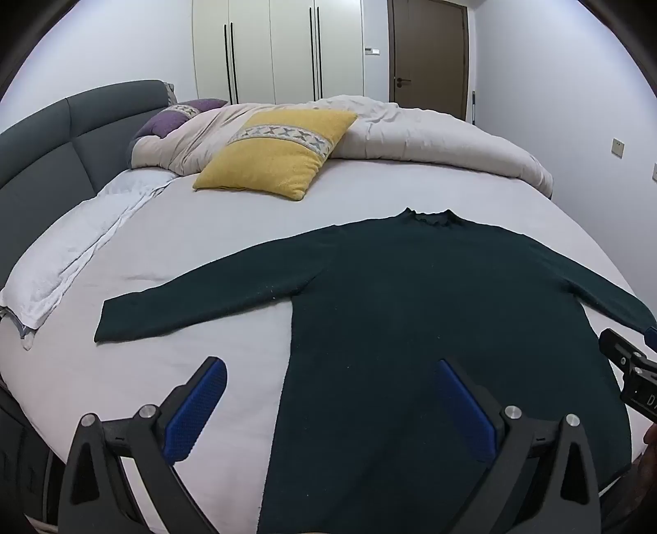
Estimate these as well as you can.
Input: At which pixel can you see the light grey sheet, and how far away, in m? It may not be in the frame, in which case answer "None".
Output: x=196, y=247, 0.45 m
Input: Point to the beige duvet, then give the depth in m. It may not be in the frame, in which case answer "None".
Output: x=431, y=135, 0.72 m
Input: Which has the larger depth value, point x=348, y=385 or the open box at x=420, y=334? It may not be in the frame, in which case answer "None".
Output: None
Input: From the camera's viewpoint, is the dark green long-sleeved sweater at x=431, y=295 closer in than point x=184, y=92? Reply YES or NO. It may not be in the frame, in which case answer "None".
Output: YES
